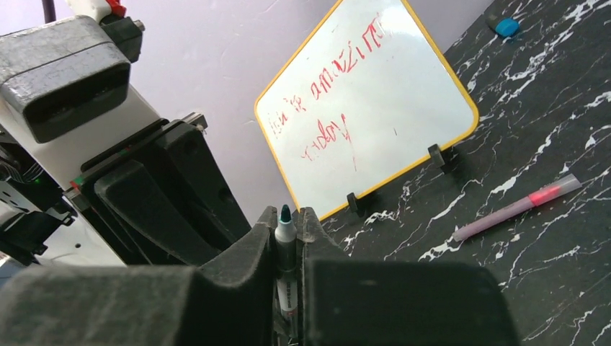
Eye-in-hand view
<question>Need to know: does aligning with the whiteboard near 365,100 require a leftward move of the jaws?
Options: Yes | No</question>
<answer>No</answer>
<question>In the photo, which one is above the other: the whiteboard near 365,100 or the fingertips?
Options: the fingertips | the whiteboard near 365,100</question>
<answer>the whiteboard near 365,100</answer>
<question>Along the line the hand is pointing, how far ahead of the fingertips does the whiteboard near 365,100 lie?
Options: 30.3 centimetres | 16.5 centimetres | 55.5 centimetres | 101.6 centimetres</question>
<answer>30.3 centimetres</answer>
